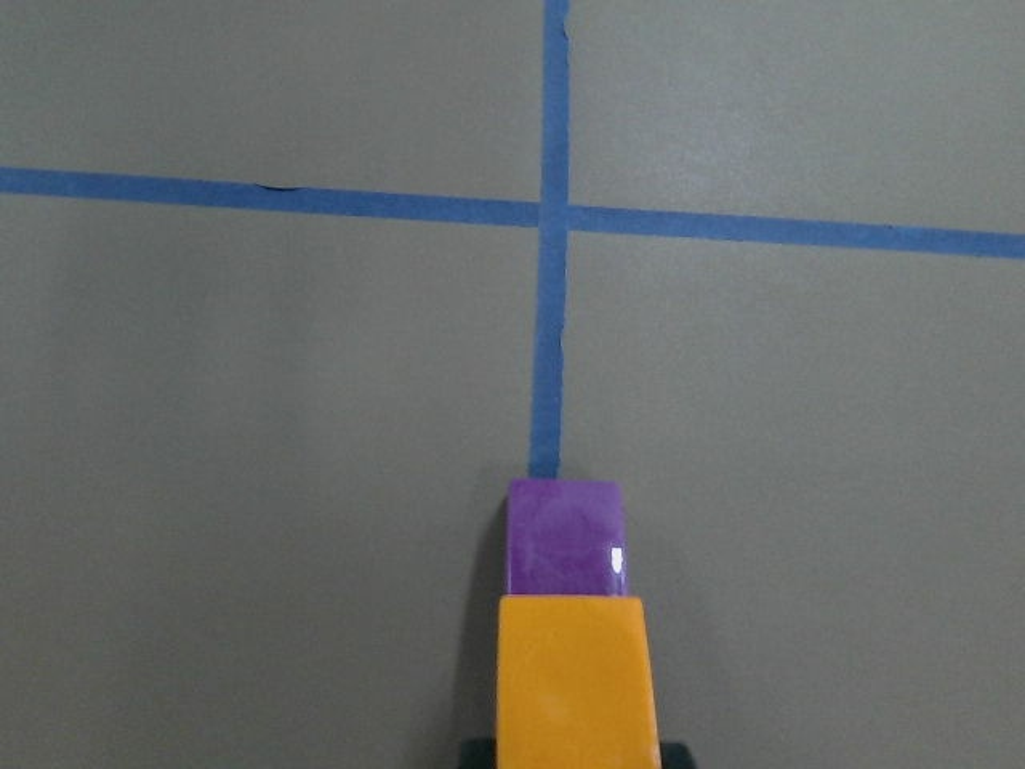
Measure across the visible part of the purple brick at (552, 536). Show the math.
Real span: about 3.2 cm
Edge pixels: (508, 536), (624, 538)
Span in pixels = sqrt((624 - 508)^2 + (538 - 536)^2) = 116 px
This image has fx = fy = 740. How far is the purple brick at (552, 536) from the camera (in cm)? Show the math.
Distance = focal length * real span / span in pixels = 740 * 3.2 / 116 = 20.4 cm
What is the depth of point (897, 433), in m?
0.241
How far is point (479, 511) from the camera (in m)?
0.227
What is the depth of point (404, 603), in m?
0.217
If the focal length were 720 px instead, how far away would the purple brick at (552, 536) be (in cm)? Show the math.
Distance = focal length * real span / span in pixels = 720 * 3.2 / 116 = 19.9 cm
